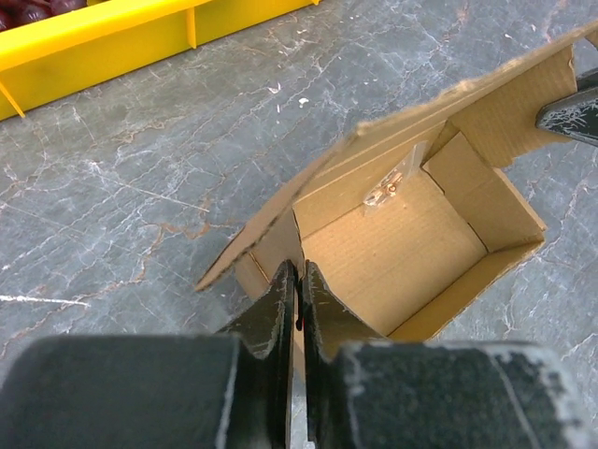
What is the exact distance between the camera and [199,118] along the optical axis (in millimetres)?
268

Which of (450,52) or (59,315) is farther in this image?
(450,52)

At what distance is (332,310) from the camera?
0.096m

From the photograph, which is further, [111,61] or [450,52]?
[450,52]

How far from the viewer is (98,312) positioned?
208 millimetres

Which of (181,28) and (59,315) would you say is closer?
(59,315)

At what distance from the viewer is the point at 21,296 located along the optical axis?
201 millimetres

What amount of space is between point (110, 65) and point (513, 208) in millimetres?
291

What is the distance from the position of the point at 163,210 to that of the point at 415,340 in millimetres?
180

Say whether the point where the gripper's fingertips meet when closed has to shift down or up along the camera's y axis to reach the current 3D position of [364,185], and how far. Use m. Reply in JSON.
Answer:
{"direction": "up", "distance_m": 0.045}

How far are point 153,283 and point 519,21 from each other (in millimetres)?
469

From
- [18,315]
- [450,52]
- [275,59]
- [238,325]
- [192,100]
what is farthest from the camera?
[450,52]

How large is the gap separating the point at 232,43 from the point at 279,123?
84 mm

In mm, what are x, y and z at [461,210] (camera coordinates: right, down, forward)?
(122, -12, 284)

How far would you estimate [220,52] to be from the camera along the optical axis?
0.294m

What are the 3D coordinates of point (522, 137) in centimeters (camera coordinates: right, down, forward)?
(13.0, -5.2, 21.6)

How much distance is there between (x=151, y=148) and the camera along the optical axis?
0.823 feet

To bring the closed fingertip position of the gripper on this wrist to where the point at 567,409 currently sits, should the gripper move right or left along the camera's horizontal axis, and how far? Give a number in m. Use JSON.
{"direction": "right", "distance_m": 0.024}

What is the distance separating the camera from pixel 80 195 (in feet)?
0.748

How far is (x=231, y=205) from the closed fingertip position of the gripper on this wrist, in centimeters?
11.7

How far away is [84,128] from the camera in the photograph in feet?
0.800

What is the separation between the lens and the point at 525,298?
282 mm

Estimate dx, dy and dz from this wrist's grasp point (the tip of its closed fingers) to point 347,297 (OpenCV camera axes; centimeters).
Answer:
(3.1, 2.9, 9.8)

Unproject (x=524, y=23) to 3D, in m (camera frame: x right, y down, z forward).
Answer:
(0.251, -0.230, 0.414)

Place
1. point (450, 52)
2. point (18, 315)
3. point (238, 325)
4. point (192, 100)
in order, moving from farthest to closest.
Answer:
point (450, 52) > point (192, 100) > point (18, 315) > point (238, 325)

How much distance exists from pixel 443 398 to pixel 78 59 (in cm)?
27.2

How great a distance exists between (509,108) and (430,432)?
23.0 cm
